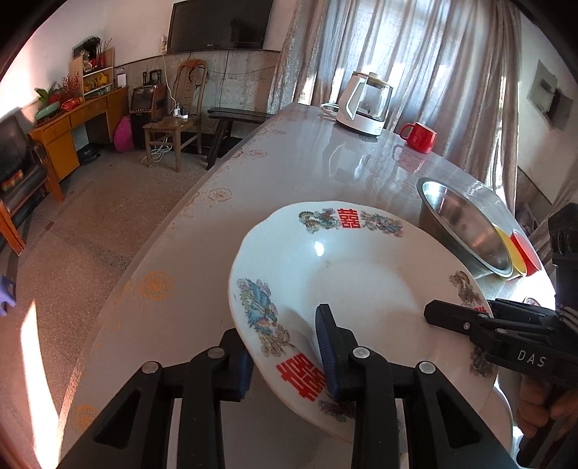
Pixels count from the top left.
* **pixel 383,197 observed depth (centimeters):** 29
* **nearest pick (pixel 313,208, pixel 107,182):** pixel 313,208
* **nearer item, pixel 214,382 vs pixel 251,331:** pixel 214,382
